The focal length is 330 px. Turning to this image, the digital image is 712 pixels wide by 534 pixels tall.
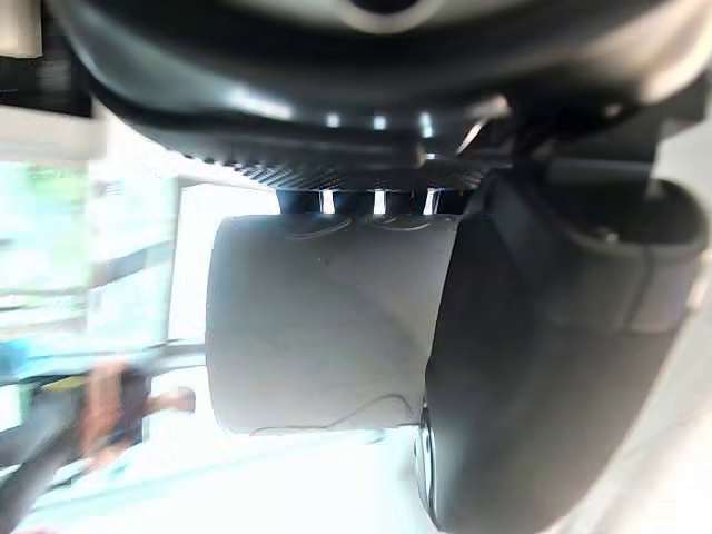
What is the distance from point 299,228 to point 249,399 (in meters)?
0.046

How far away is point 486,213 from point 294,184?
0.050m

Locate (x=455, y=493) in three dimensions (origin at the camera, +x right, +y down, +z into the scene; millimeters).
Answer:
(18, 45, 71)

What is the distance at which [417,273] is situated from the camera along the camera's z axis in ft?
0.273

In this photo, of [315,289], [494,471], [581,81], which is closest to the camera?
[581,81]

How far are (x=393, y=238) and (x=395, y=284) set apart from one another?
0.52 inches

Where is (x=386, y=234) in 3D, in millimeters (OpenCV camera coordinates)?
(4, -13, 89)

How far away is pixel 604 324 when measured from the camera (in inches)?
1.68

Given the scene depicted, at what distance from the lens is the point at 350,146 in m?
0.050

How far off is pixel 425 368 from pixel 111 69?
7.7cm

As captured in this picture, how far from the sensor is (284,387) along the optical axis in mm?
81

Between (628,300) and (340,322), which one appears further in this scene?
(340,322)

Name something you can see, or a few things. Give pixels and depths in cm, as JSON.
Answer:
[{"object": "cup", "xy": [324, 324], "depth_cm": 8.1}]

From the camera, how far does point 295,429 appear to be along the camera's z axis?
82mm

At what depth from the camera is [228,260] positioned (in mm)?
84

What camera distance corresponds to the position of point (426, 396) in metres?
0.078

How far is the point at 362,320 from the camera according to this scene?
0.081m
